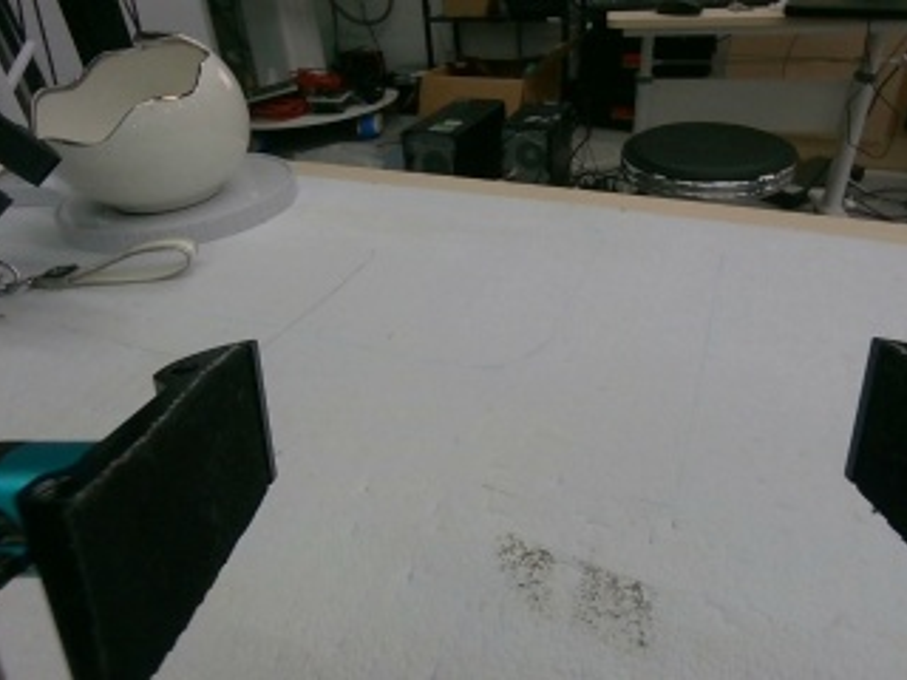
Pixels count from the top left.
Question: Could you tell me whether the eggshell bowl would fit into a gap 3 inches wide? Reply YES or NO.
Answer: NO

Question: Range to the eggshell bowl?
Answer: around 14.7 inches

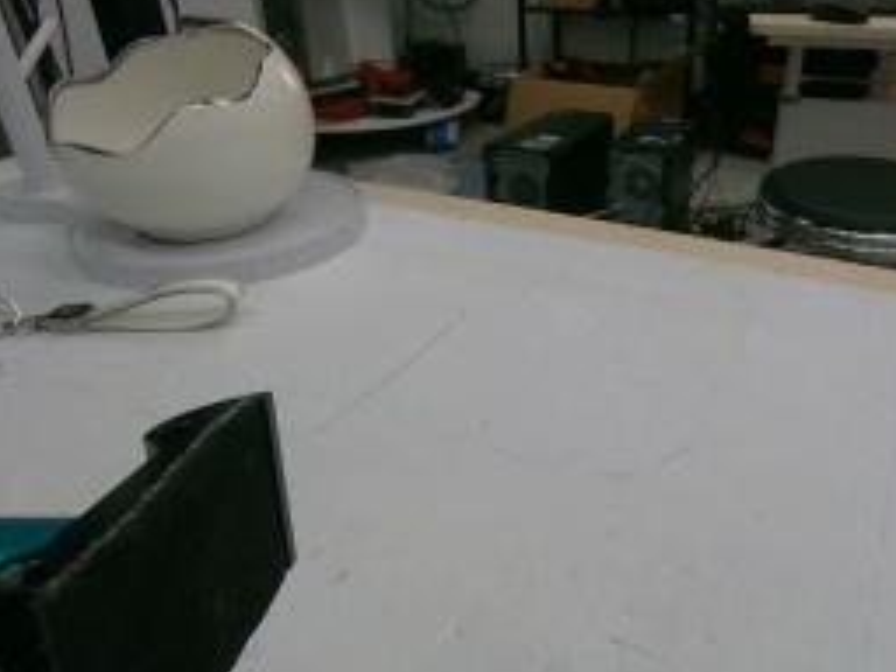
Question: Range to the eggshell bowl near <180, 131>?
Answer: around 14.3 inches

